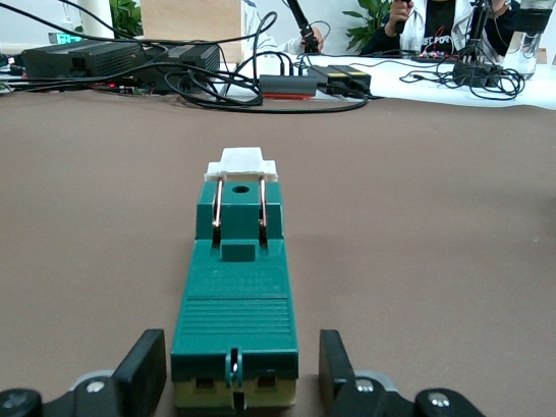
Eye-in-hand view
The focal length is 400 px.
the load switch at <235, 294> breadth (metres)	0.042
